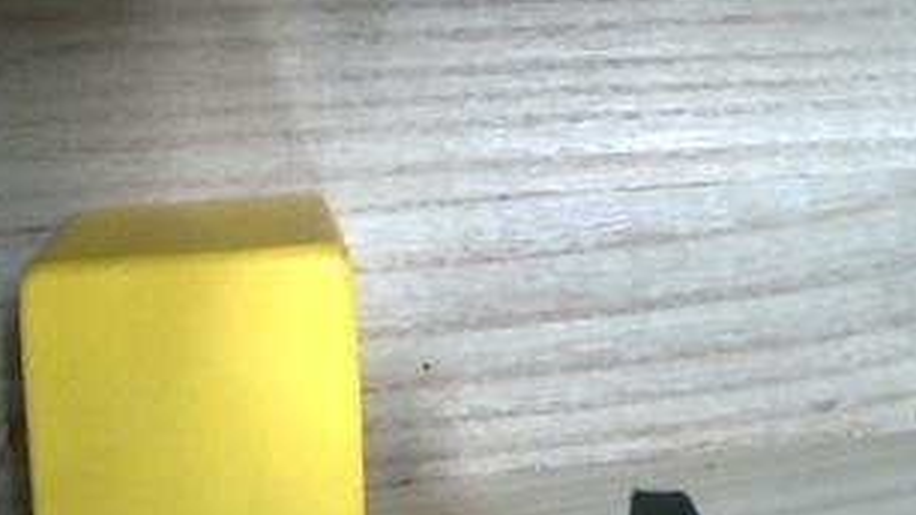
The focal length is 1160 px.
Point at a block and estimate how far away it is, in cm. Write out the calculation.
Location: (199, 387)
Edges: (22, 403), (359, 379)
Apparent size = √((359 − 22)² + (403 − 379)²) = 338 px
Real size ≈ 4.9 cm
Depth = focal length × real size / apparent size = 1160 × 4.9 / 338 = 16.8 cm
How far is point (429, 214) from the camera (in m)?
0.224
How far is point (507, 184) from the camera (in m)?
0.225
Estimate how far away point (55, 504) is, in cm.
17.0
